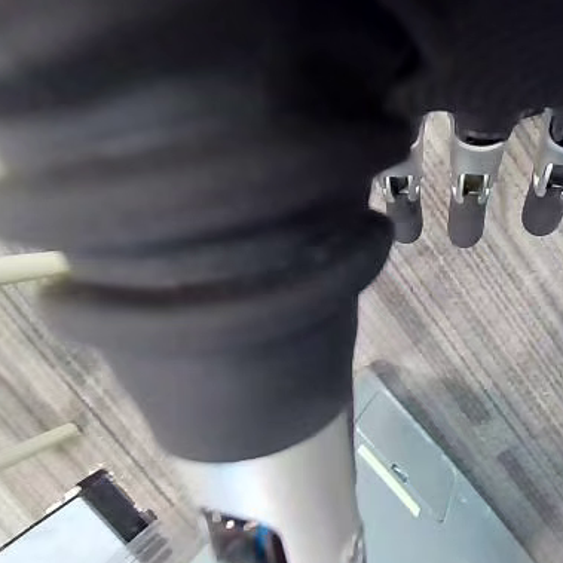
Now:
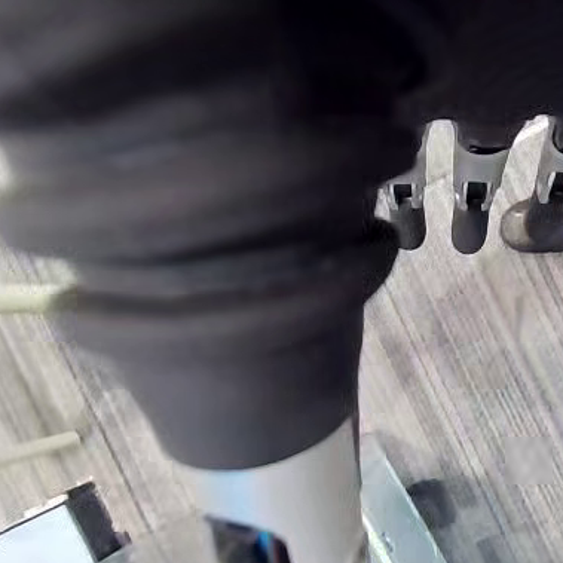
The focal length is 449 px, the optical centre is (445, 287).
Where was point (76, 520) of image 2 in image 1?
[95, 509]
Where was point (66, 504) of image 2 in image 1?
[80, 495]
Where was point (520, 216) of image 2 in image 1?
hidden
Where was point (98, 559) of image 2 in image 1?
[127, 540]
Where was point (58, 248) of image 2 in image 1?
on the gripper
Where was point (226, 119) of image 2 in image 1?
on the gripper
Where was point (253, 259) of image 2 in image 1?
on the gripper
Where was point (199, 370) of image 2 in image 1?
on the gripper
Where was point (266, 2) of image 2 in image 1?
on the gripper
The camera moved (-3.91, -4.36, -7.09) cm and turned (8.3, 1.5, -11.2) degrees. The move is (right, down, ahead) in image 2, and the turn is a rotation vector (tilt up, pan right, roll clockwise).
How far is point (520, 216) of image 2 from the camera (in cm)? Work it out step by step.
Same point in image 1: hidden, so can't triangulate
Depth ≈ 53.4 cm
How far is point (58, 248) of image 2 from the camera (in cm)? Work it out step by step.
Same point in image 1: it moves with the camera, so can't triangulate
Depth ≈ 4.8 cm
